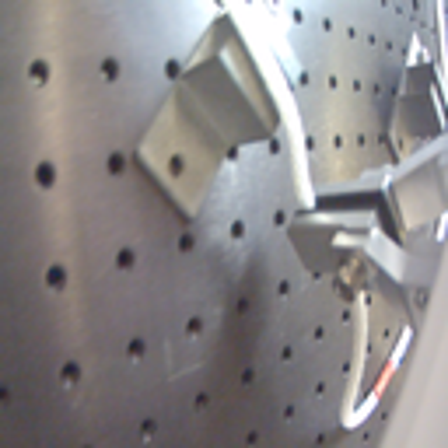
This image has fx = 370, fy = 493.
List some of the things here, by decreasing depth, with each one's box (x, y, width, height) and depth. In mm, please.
metal angle bracket: [136, 14, 144, 206], 124 mm
white cable: [224, 0, 91, 210], 113 mm

